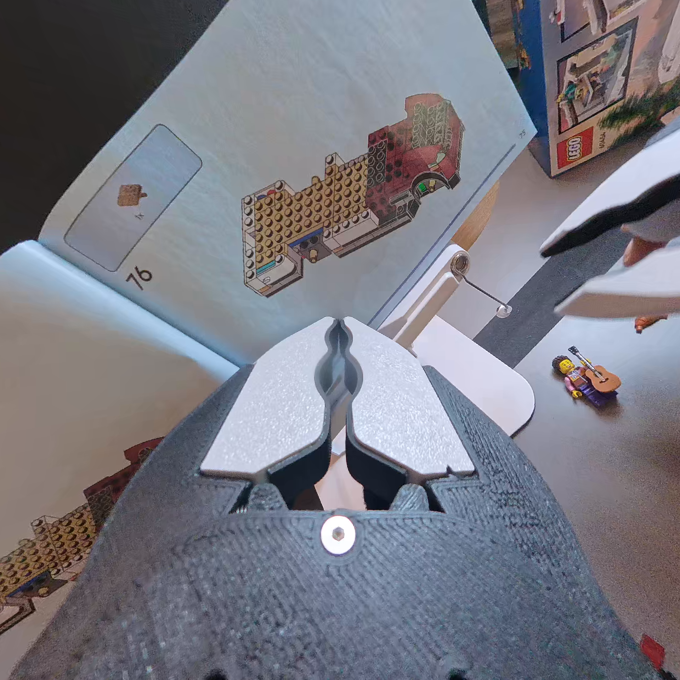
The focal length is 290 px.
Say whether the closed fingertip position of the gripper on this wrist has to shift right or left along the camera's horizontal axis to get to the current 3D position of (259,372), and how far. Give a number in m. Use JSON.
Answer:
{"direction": "left", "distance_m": 0.025}

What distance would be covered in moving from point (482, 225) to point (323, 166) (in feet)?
0.333

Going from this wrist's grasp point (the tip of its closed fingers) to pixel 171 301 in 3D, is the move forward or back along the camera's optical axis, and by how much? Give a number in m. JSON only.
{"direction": "back", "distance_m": 0.036}

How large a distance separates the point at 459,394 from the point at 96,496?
14.5cm

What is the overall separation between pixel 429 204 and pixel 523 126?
2.80 inches

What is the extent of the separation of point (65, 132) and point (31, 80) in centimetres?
1.4

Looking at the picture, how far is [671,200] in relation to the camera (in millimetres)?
130

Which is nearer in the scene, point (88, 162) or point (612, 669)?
point (612, 669)

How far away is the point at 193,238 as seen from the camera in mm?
104

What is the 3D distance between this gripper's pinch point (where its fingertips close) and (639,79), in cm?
36.4

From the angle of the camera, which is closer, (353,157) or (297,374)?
(297,374)

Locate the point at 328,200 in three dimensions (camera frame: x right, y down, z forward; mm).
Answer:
(-5, -58, 119)

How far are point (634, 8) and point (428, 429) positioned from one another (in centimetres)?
37.4

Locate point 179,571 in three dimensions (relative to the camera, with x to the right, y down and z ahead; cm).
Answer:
(-2.6, 3.7, 4.5)

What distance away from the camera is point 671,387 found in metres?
0.196

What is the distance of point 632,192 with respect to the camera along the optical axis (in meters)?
0.131

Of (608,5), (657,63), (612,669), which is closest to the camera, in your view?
(612,669)

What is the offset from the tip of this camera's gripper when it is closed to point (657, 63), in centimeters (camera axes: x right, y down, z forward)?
(27.3, -22.8, 10.1)

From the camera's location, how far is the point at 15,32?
82 mm

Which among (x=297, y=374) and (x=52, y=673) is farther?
(x=297, y=374)

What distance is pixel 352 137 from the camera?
0.117 meters

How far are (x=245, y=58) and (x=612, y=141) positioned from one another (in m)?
0.385

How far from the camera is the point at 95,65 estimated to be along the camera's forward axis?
3.50 inches

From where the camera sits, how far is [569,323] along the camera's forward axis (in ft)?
0.817

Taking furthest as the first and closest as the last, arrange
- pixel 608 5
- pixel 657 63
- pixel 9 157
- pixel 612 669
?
1. pixel 657 63
2. pixel 608 5
3. pixel 9 157
4. pixel 612 669

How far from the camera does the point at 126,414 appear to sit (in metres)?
0.111

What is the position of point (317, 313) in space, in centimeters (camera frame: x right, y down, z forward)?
(-1.0, -1.2, 12.9)
